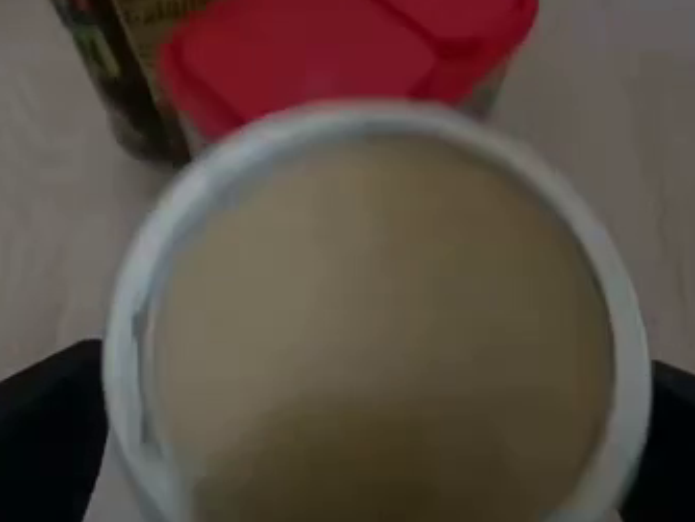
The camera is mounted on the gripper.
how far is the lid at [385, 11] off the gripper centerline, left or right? 9 mm right.
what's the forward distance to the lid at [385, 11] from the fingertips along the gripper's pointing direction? 37 mm.
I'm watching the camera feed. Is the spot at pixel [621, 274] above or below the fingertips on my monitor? Above.
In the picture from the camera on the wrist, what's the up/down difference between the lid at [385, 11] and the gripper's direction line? 54 mm up.
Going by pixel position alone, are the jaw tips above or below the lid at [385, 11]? Below.
